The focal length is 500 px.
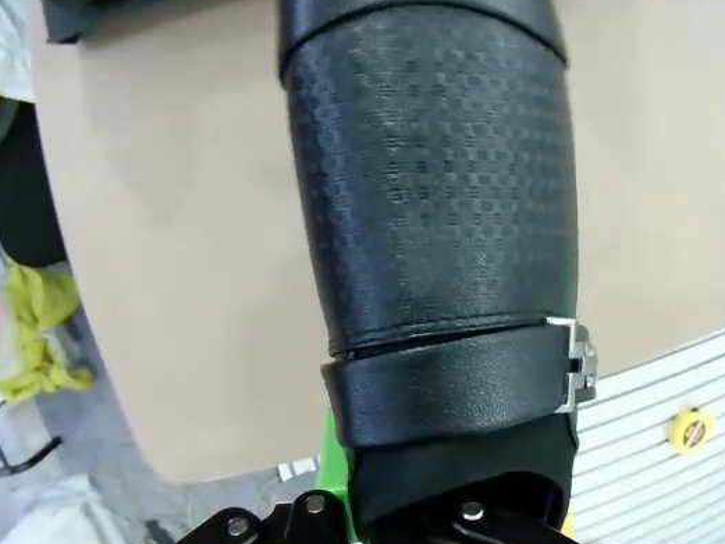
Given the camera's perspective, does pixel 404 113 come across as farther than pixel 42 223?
No

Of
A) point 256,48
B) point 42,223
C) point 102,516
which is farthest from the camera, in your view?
point 102,516

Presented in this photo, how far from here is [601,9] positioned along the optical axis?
35.0 cm

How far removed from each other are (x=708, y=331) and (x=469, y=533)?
0.42m

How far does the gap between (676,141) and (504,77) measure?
36.2 cm

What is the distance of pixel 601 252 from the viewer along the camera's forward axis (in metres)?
0.38

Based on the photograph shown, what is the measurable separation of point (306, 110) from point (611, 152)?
33.7cm

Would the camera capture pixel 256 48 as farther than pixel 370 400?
Yes

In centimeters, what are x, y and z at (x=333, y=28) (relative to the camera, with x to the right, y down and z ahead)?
(-0.6, -5.5, 10.5)

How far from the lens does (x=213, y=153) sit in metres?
0.36

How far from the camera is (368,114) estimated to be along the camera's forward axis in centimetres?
10.4

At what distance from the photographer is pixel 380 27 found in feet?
0.33

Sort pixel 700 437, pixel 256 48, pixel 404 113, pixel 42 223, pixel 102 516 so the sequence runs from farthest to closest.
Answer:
pixel 102 516 > pixel 42 223 > pixel 700 437 > pixel 256 48 > pixel 404 113

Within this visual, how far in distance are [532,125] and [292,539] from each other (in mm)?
102

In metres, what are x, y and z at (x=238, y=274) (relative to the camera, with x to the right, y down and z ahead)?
(-0.094, 0.002, 0.376)

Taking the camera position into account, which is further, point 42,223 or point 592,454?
point 42,223

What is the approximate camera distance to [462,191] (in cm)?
10.1

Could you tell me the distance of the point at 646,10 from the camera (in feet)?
1.15

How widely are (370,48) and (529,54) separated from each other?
0.121 ft

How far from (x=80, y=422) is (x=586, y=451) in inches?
55.63

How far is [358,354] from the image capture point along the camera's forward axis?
0.11m

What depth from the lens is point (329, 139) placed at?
0.358 ft

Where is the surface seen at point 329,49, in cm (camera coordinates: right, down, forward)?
(-0.7, -5.0, 10.6)
